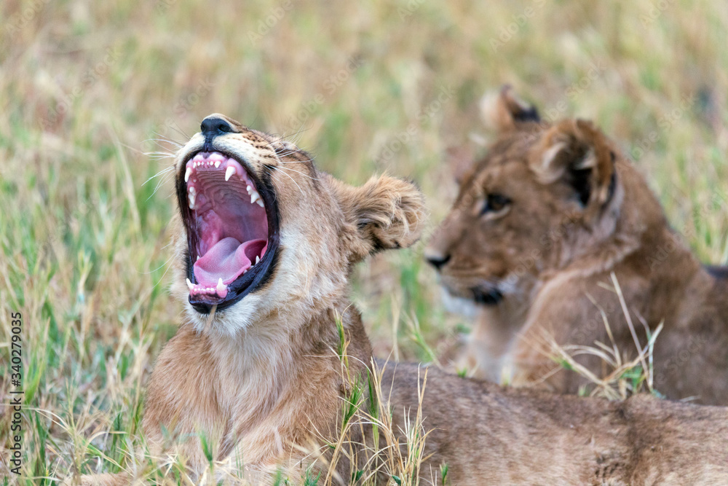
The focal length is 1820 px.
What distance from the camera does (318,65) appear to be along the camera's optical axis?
18734 millimetres

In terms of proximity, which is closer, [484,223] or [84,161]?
[484,223]

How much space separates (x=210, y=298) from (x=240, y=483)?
0.82 m

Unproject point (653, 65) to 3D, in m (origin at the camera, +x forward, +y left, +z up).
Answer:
(17.75, -2.83, 1.73)

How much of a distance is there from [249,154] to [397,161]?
10112mm

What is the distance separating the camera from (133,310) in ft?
31.6

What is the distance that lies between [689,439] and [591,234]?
9.06 ft

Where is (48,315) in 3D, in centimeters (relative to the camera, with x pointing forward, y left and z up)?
(916, 159, -37)

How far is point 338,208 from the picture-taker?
25.5 ft

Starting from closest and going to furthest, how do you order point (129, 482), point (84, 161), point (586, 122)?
point (129, 482) → point (586, 122) → point (84, 161)

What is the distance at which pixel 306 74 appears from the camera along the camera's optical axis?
1847 cm

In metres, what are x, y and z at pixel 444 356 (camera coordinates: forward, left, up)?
(12.87, -0.57, -0.80)

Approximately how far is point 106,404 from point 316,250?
6.80 feet

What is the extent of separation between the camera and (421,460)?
669 cm

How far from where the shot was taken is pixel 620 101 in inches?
697

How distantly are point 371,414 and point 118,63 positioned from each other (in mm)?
9640

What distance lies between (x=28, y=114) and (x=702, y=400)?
604 centimetres

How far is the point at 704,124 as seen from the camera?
56.3 feet

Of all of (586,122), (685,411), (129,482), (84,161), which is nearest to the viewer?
(129,482)

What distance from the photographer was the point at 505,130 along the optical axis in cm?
1212

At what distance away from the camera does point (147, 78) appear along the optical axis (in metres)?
16.0

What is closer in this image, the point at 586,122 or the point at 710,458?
the point at 710,458
